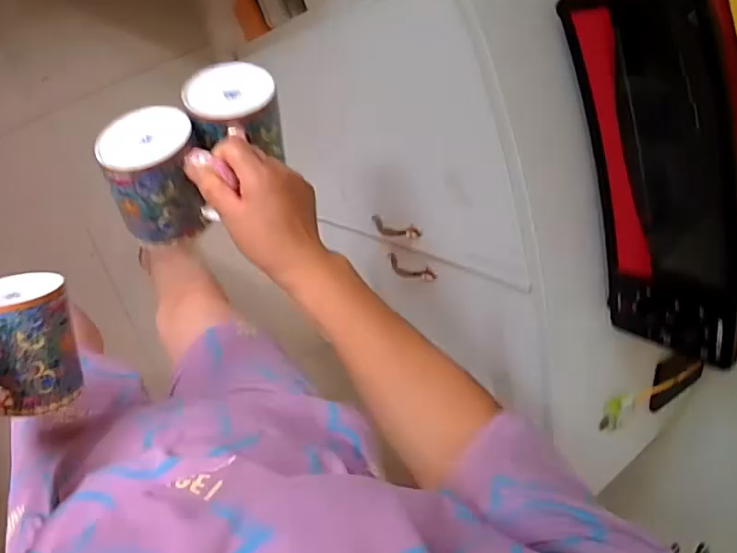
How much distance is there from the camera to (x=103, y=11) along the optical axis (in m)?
1.017

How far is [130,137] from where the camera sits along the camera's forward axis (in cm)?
45.0

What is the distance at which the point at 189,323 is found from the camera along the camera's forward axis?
2.407 feet

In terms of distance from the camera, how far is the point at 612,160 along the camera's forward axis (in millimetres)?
545

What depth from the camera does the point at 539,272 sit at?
1.937ft
